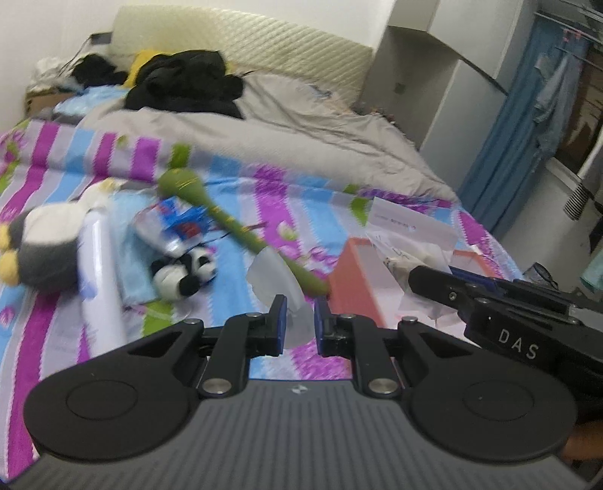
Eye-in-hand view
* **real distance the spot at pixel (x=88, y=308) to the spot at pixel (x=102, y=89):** 1.507 m
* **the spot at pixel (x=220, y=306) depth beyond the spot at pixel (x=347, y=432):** 0.384 m
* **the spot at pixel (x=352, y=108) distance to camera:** 2.050 m
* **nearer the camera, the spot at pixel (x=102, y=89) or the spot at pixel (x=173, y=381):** the spot at pixel (x=173, y=381)
